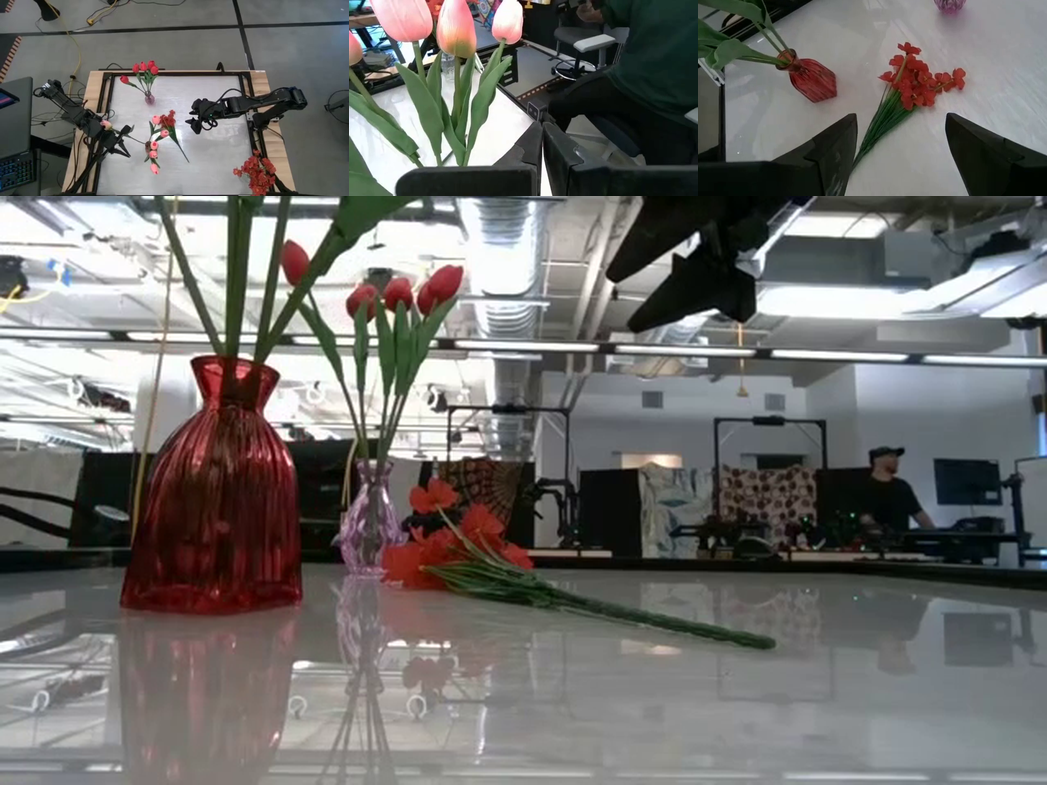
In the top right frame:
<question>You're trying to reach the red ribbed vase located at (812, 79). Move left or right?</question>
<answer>Left</answer>
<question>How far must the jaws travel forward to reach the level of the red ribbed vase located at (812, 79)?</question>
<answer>219 millimeters</answer>
